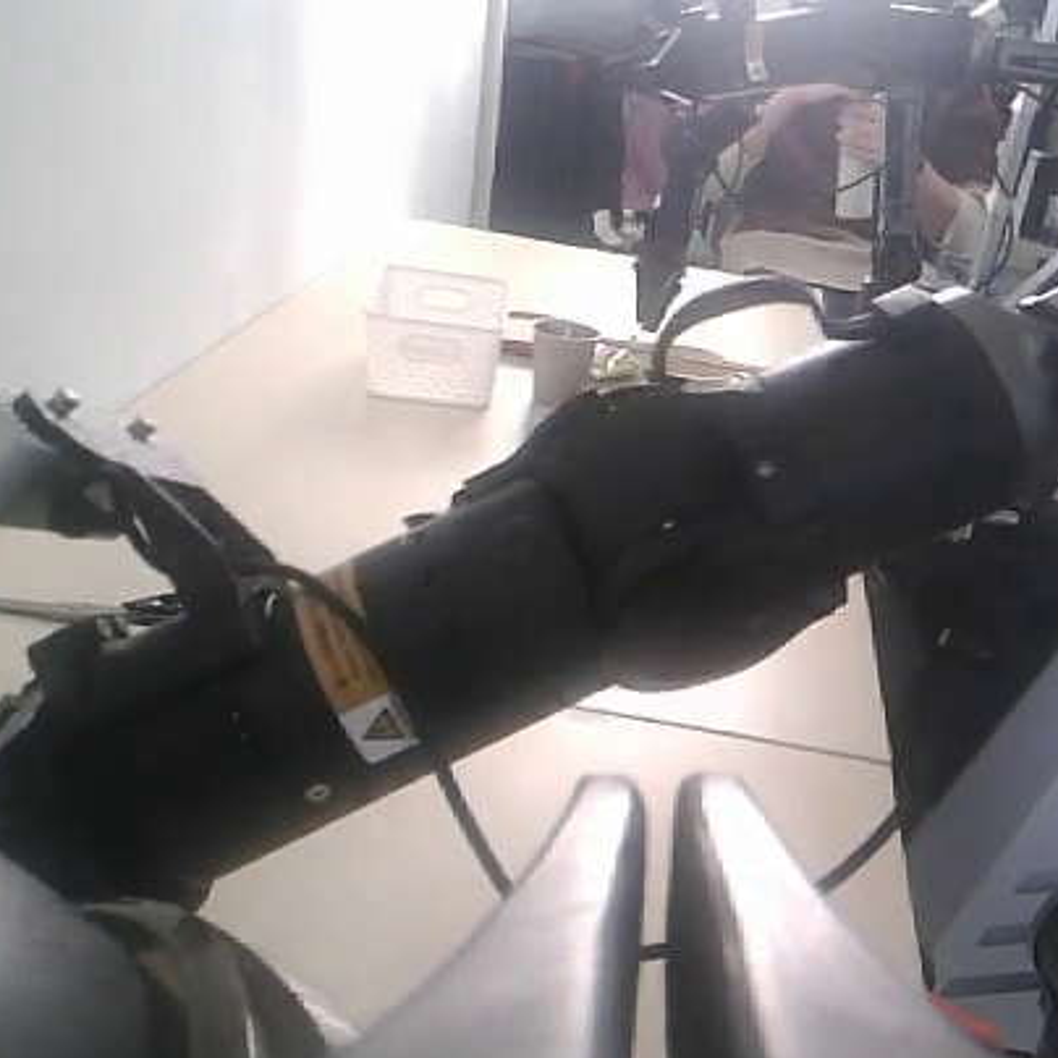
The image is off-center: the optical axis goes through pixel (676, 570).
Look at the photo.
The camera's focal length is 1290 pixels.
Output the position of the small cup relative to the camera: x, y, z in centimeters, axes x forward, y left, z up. 127.5, 11.2, 20.8
